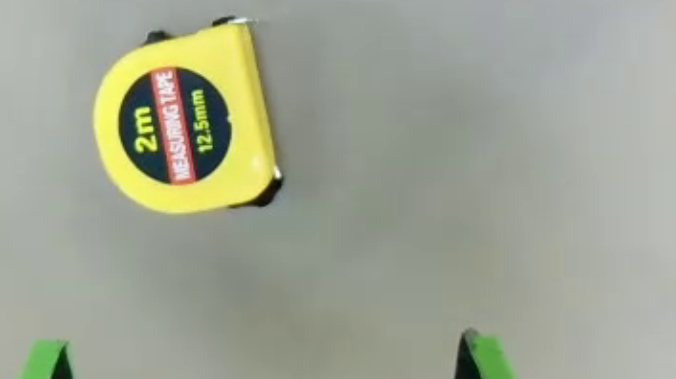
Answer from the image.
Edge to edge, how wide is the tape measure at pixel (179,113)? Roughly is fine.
6 cm
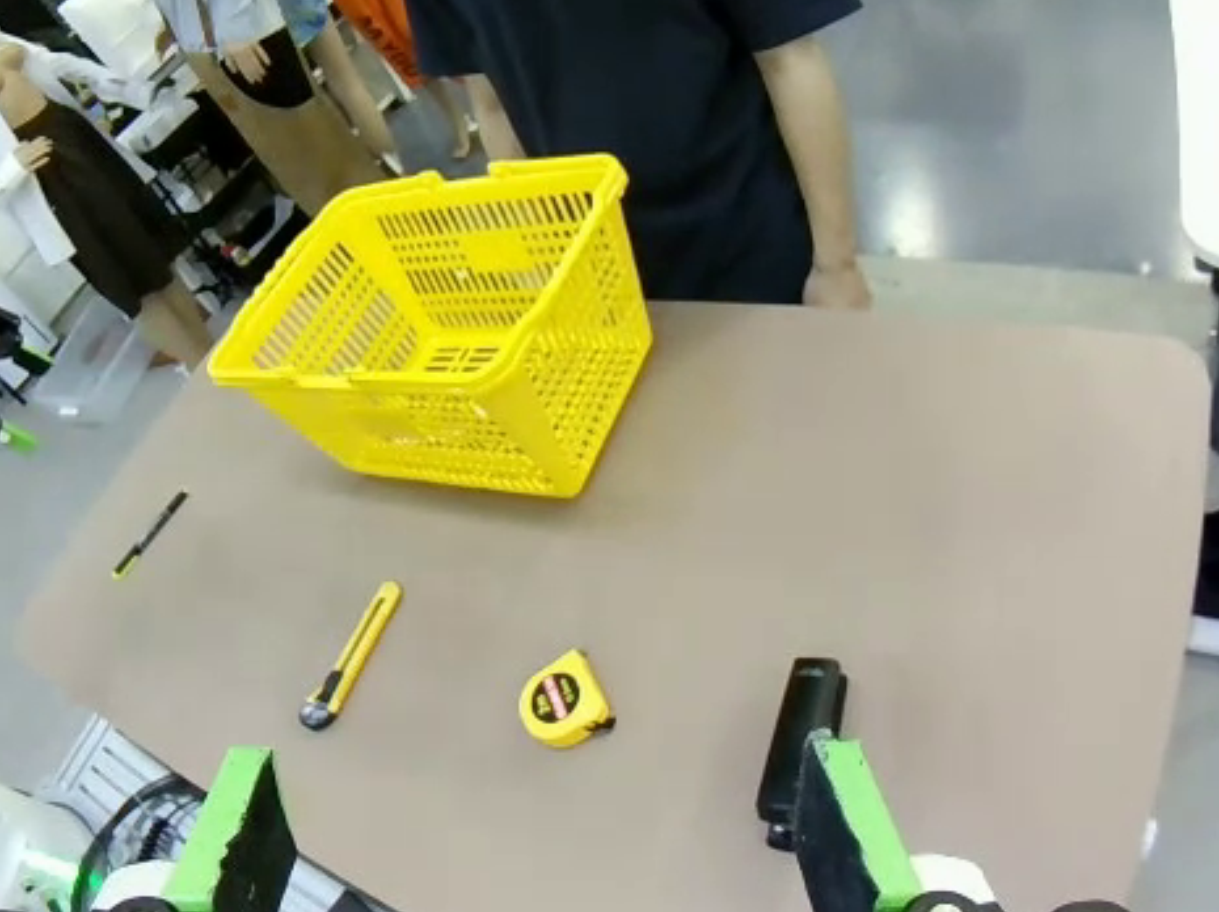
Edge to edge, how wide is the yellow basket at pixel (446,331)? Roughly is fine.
38 cm
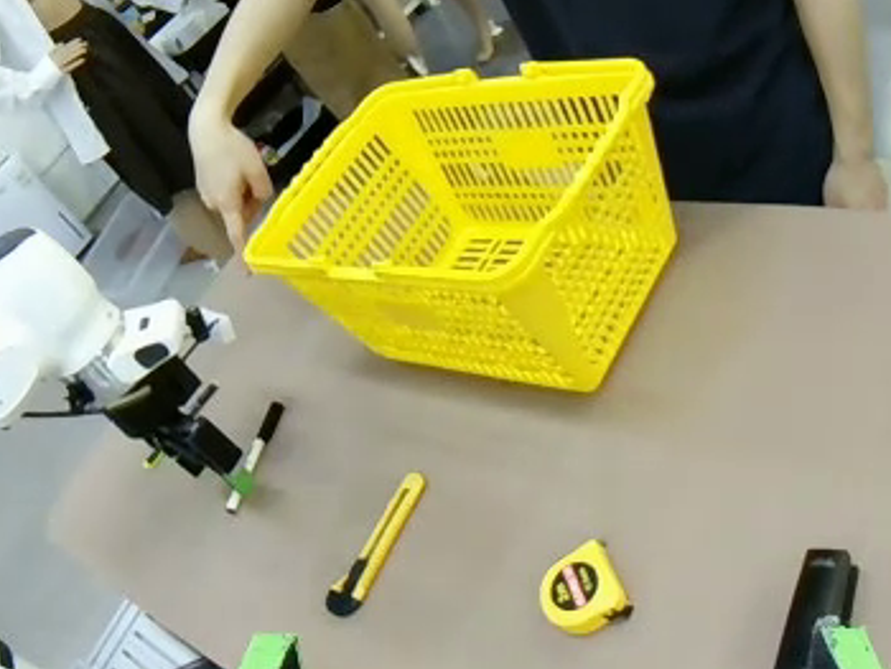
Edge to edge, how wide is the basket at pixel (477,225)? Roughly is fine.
40 cm
